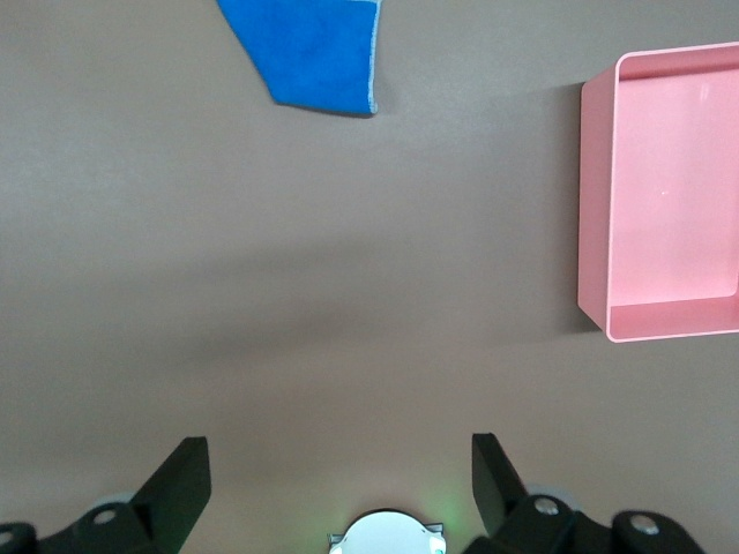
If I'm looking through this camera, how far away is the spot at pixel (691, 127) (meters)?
It's roughly 0.562 meters from the lens.
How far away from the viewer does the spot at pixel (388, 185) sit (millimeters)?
The depth is 586 millimeters.
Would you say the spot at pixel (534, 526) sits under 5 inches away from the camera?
yes
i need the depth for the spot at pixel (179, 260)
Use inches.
Estimated at 24.1 inches.
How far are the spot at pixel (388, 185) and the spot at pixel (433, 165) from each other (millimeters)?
63 millimeters or so.
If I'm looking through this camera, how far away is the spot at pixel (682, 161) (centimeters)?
About 57.3 centimeters from the camera.
